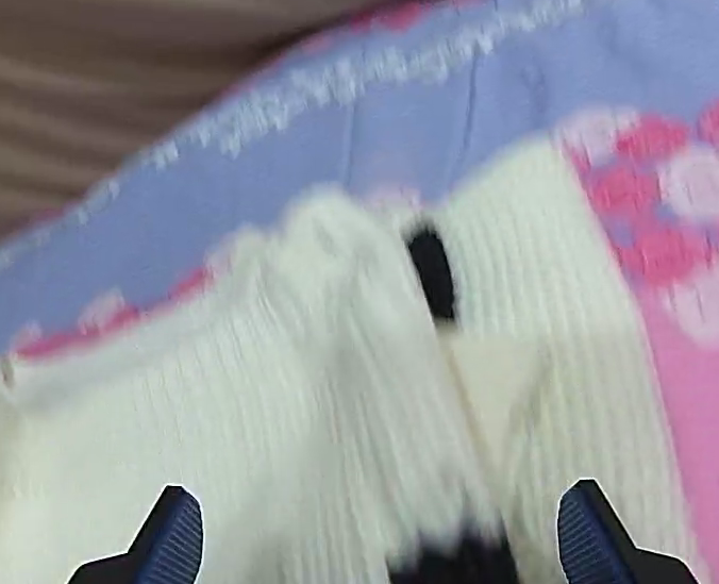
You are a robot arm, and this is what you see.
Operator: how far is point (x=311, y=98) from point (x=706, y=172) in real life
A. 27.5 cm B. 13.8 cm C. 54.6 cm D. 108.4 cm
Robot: A.
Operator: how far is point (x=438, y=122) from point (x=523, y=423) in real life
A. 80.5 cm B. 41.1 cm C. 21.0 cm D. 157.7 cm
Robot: C.
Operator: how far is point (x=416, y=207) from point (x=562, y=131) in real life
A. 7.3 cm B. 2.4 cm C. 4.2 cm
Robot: A.
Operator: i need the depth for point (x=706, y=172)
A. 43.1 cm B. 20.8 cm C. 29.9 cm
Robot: B.
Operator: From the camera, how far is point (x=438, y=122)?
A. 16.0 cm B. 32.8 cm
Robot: B.
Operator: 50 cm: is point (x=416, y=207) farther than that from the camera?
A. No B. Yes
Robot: A.
